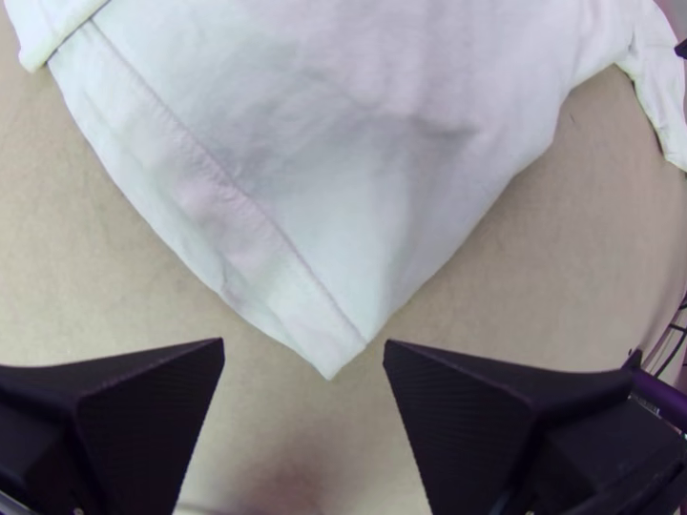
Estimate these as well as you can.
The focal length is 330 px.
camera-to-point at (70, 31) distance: 8.7 cm
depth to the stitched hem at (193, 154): 11.4 cm
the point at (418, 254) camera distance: 14.2 cm
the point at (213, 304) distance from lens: 12.7 cm
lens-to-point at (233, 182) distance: 12.0 cm
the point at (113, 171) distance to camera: 10.8 cm
